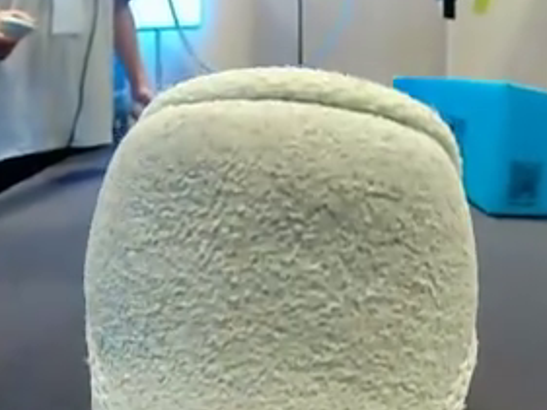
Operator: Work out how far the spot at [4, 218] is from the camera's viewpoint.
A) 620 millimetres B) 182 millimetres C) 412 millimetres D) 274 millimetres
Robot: C
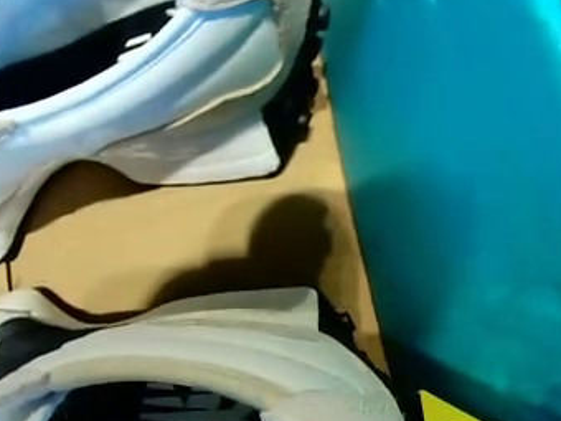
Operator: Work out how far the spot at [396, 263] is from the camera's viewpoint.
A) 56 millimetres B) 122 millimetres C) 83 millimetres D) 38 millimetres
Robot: B
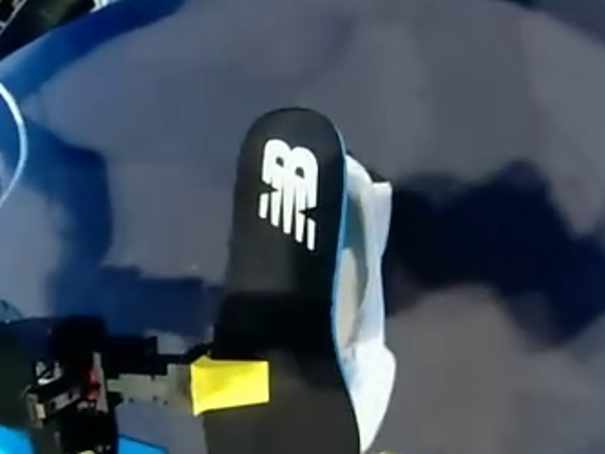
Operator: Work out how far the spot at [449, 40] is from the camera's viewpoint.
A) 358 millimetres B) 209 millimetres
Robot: A
